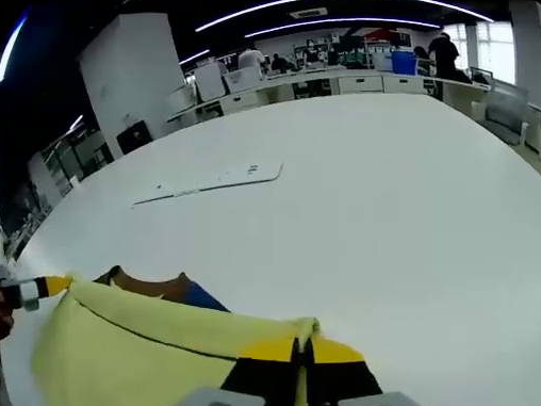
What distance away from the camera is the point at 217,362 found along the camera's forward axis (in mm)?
113

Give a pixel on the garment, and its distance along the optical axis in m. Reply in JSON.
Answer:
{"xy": [128, 369], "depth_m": 0.111}

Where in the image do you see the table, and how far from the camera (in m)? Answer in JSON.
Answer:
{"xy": [426, 204], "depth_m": 0.186}

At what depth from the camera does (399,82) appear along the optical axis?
1.59m

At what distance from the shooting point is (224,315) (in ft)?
0.45

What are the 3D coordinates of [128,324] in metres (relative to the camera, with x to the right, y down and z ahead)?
(-0.130, 0.099, 0.147)

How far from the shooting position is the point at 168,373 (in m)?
0.11

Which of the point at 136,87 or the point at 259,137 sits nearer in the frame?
the point at 259,137

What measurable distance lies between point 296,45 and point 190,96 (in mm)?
4419

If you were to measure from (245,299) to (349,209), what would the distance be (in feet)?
0.42

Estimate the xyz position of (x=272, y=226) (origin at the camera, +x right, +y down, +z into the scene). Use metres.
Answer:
(0.002, 0.023, 0.219)

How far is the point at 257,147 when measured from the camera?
417 mm

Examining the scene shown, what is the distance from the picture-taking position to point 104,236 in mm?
326

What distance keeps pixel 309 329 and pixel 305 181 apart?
18.8 centimetres

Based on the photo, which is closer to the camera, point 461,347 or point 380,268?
point 461,347

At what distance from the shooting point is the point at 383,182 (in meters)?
0.23

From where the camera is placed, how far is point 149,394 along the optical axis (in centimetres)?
9.3

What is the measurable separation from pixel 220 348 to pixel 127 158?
3.583ft

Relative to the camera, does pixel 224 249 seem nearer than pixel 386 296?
No
